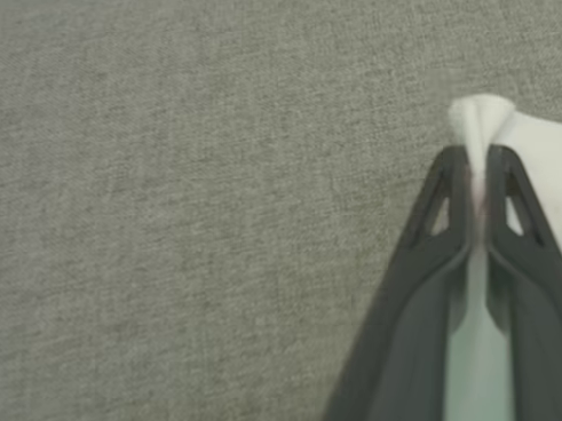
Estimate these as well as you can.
Q1. From the camera, how far is the spot at 530,6? Answer in a sentence.
A1. The camera is 5.4 inches from the spot at 530,6.

Q2. So how far away from us is the spot at 100,135 in this picture? Tell me briefly.
A2. 6.6 inches from the camera.

Q3. Depth reading at the spot at 215,252? Answer in a sentence.
A3. It's 5.7 inches away.

